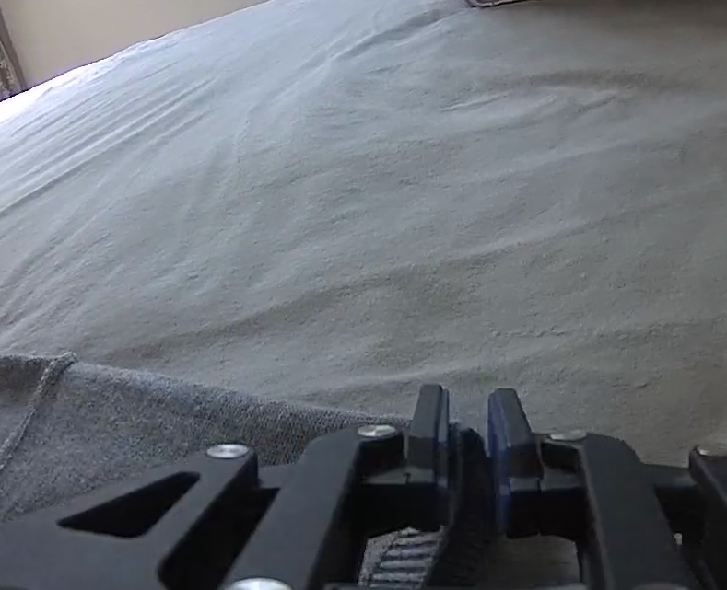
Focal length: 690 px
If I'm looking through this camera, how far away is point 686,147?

250 millimetres

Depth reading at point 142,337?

275 millimetres

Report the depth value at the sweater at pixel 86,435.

223 millimetres

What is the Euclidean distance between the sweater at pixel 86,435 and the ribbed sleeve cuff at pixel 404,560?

138 millimetres

